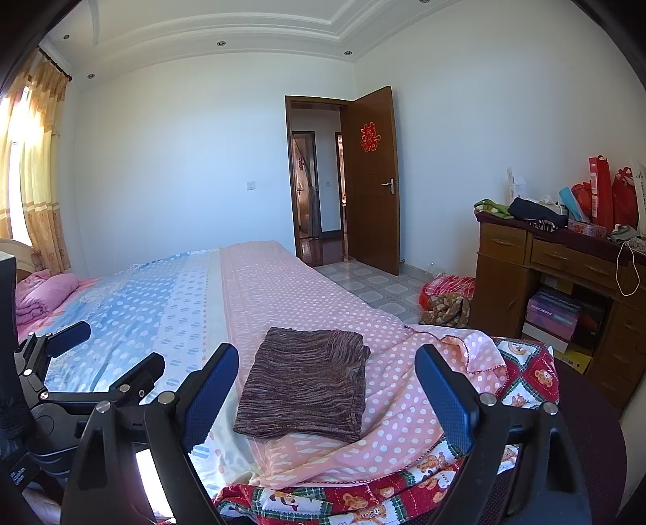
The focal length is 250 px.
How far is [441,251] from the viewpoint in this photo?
209.1cm

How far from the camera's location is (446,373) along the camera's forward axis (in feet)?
0.316

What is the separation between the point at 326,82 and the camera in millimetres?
2373

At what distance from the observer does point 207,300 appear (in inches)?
32.00

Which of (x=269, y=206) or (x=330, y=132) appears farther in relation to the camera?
(x=330, y=132)

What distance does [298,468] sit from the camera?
24.1cm

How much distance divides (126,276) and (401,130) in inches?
104.98

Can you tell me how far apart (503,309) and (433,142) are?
1.568 m

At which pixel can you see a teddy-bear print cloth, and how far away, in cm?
(525,384), 29.6 cm

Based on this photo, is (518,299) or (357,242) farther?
(357,242)

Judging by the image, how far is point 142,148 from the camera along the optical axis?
1.782m

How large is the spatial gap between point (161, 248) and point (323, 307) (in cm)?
225.8

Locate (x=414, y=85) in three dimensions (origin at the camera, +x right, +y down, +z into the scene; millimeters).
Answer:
(866, -1852, 1740)

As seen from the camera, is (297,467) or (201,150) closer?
(297,467)

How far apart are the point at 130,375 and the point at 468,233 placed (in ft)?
7.084

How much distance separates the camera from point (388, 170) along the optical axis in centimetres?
234.6

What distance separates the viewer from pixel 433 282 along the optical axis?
1.903 m

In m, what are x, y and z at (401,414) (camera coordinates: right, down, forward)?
(0.117, 0.208, 0.324)

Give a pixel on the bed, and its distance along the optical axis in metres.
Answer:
(194, 299), 0.826 metres
